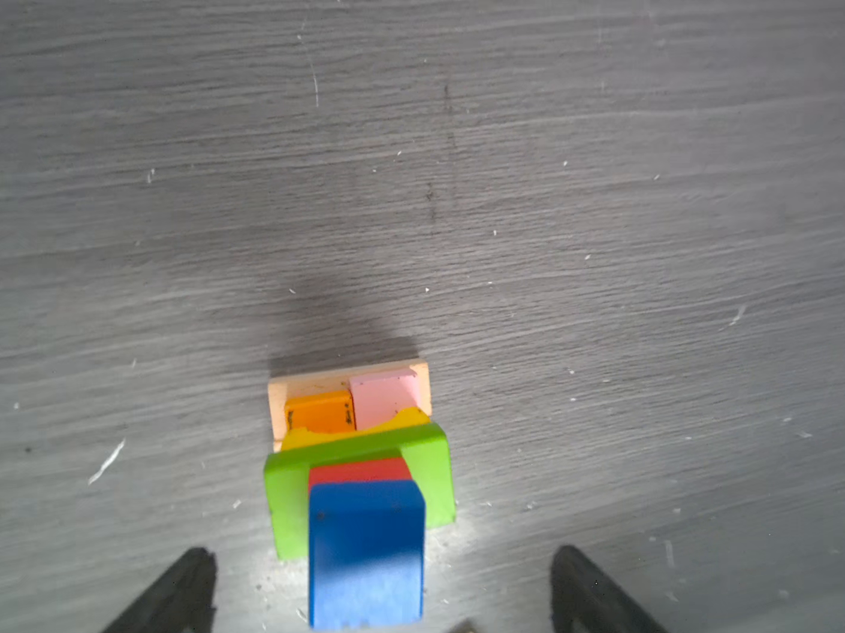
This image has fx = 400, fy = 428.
(1) Estimate the distance between the fingertips and the green rectangle at pixel 417,442. Tell me briefly.
Solution: About 0.046 m from the green rectangle at pixel 417,442.
